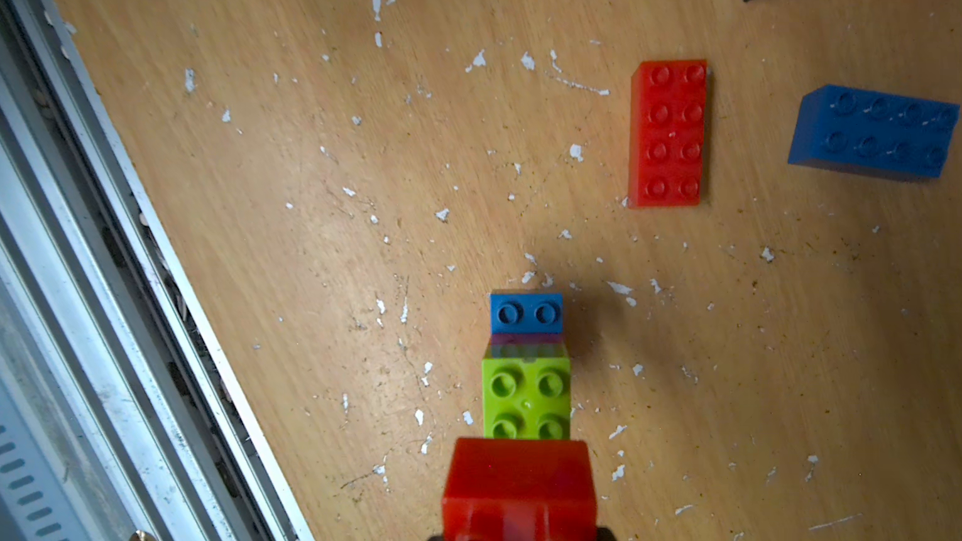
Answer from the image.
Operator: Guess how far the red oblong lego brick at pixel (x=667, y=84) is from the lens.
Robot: It's 0.20 m away.
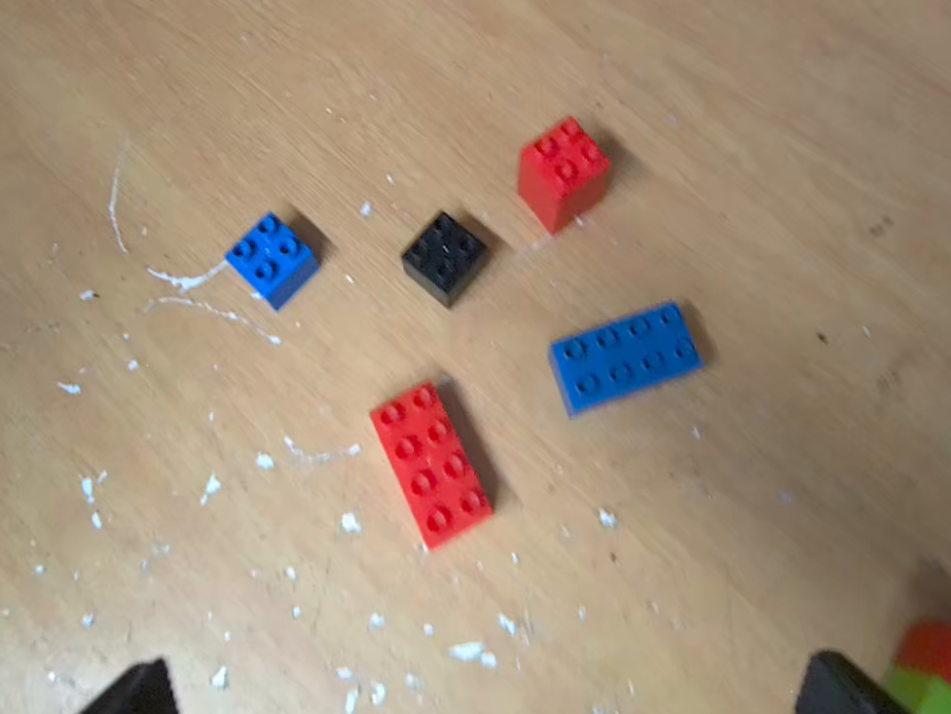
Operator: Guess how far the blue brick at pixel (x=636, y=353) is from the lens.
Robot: It's 0.30 m away.
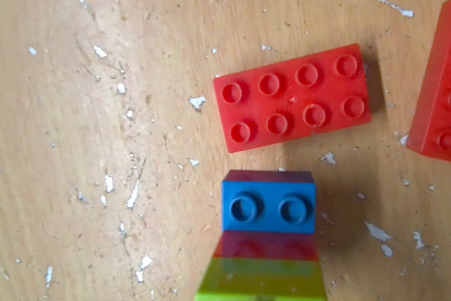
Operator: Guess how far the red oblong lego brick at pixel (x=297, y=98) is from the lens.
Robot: It's 0.15 m away.
